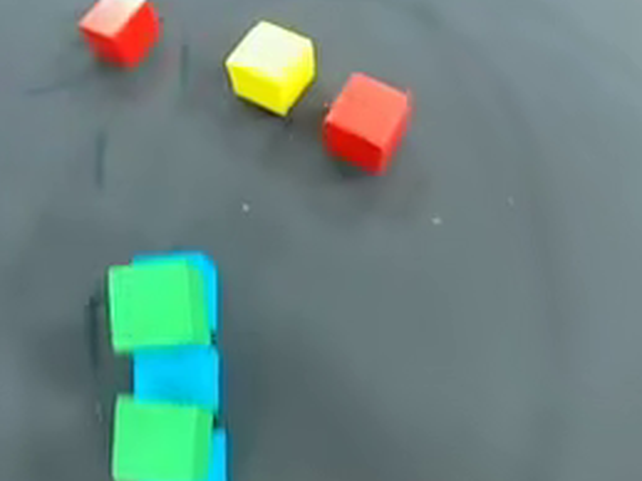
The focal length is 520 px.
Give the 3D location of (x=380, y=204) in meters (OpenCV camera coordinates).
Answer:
(0.028, -0.018, 0.250)

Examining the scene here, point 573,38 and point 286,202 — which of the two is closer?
point 286,202

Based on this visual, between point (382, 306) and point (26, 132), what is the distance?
22.6cm

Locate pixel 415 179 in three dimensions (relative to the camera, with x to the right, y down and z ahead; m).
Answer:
(0.046, -0.030, 0.254)

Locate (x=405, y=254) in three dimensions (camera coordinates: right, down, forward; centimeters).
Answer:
(3.9, 0.6, 24.3)

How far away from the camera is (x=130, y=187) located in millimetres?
256

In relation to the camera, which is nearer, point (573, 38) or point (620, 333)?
point (620, 333)

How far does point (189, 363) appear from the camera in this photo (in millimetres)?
201

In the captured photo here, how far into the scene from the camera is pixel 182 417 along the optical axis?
16.6cm

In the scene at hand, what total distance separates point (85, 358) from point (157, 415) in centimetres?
8.6

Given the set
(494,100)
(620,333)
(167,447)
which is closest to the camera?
(167,447)

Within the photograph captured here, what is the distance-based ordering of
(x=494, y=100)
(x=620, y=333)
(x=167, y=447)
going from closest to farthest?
(x=167, y=447) → (x=620, y=333) → (x=494, y=100)

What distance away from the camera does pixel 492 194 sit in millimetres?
252

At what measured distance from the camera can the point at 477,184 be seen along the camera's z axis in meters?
0.253

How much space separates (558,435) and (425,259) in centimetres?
10.7

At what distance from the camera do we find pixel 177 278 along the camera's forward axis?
18.0 cm

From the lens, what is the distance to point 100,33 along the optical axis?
251 mm

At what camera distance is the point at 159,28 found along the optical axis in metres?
0.286

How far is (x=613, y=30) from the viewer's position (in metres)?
0.287

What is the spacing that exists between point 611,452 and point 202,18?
326mm

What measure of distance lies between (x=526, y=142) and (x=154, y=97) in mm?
201

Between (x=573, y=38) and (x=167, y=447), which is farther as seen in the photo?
(x=573, y=38)

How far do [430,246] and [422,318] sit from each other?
0.114 feet
